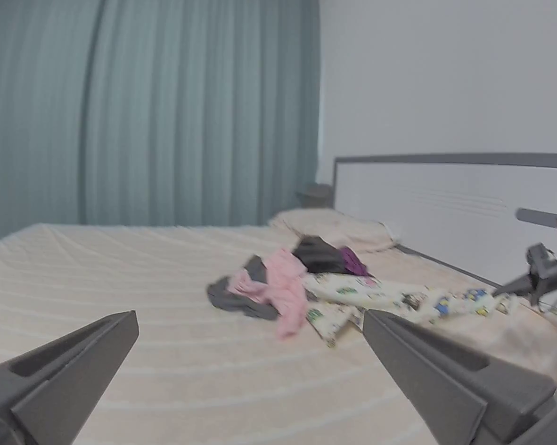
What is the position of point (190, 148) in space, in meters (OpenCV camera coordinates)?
(-0.607, -0.512, 1.566)

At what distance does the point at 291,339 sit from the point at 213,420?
0.25 m

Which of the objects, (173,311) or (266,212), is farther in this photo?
(266,212)

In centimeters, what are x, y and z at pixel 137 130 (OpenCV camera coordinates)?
(-95.8, -62.2, 142.0)

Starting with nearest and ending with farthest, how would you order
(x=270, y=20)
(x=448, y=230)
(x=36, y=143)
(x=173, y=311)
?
1. (x=173, y=311)
2. (x=448, y=230)
3. (x=36, y=143)
4. (x=270, y=20)

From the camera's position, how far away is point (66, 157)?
1.27m

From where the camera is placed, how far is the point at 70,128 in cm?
123.7

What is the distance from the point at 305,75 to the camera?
175.5 centimetres

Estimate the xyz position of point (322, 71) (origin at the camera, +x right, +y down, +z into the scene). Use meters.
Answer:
(0.385, -1.206, 1.752)

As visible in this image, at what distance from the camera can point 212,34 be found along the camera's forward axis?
144.0cm

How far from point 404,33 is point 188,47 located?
140.7 cm

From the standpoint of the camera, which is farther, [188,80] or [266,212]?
[266,212]

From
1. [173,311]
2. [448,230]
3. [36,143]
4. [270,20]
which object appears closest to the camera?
[173,311]

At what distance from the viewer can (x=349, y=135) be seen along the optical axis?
59.70 inches

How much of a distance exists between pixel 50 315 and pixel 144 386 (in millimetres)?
340

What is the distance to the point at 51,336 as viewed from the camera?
36.5 cm

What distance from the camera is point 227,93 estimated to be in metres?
1.56

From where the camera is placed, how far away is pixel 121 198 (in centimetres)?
147.6

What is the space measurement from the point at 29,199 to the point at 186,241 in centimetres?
136.1

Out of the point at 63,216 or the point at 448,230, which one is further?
the point at 63,216

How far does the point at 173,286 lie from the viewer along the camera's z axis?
69.5 cm

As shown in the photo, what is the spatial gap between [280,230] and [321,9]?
1.91 meters

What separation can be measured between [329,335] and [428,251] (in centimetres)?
71.3
